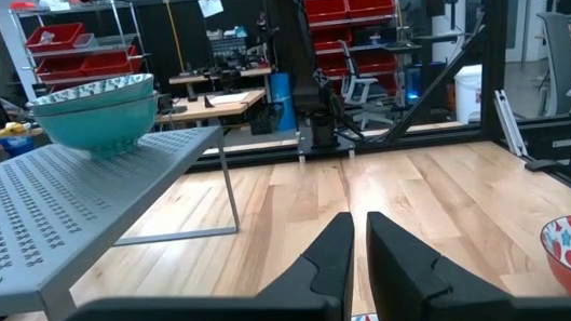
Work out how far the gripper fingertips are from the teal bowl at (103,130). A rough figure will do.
13 inches

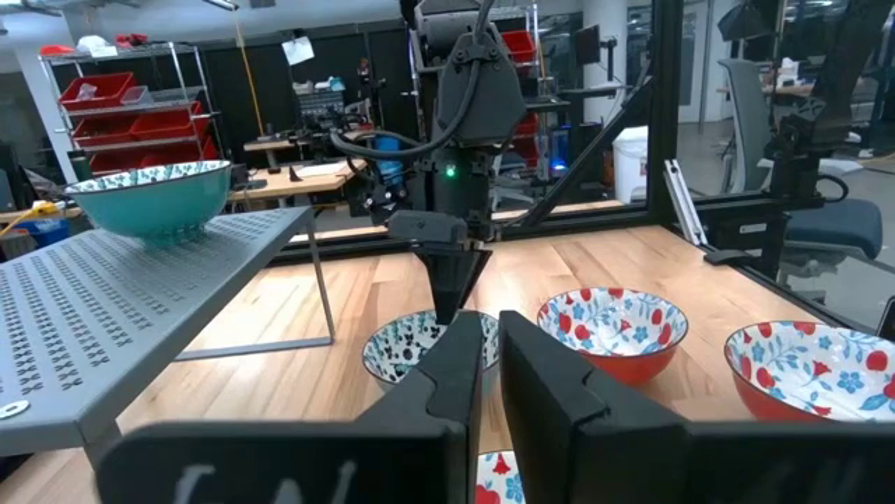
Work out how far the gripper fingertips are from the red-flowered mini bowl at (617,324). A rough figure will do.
14 inches

